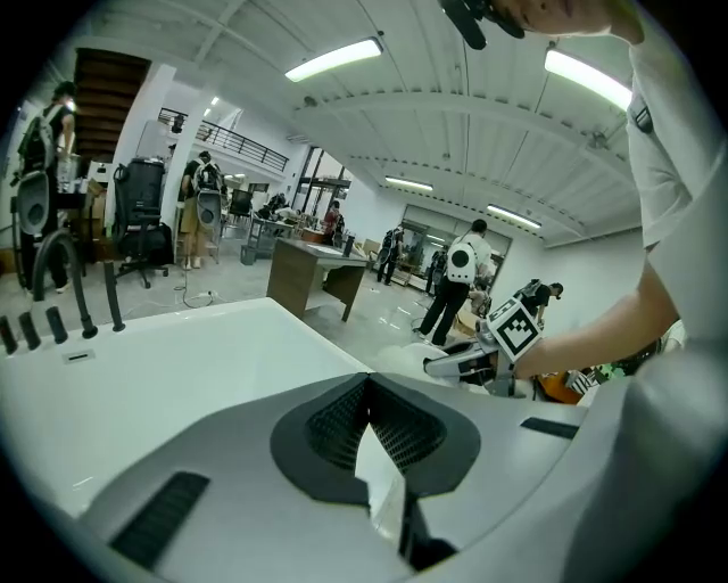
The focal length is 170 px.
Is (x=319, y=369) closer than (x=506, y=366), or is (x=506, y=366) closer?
(x=506, y=366)

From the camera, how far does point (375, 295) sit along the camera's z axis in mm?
3122

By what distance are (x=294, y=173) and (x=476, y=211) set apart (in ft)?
19.680

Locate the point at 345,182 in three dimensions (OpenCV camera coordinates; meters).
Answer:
(-0.600, -3.284, 4.689)

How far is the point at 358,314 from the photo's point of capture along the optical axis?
7.071 feet

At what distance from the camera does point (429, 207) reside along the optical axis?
4.460 metres

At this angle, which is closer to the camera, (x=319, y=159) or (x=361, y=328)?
(x=361, y=328)

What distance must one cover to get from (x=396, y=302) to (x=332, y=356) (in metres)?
2.721

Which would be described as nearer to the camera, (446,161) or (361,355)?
(361,355)

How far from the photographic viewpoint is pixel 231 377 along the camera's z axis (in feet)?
1.758

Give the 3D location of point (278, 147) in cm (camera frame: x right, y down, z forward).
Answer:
(-333.3, -551.1, 502.9)

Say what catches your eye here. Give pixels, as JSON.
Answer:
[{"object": "tub", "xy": [172, 366]}]

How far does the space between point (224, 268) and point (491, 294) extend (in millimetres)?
6019

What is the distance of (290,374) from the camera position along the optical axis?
58.2 cm

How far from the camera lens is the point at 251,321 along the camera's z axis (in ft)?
1.945

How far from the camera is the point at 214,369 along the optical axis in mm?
471

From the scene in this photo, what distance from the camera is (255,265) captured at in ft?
8.079

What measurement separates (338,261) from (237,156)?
7.368 m
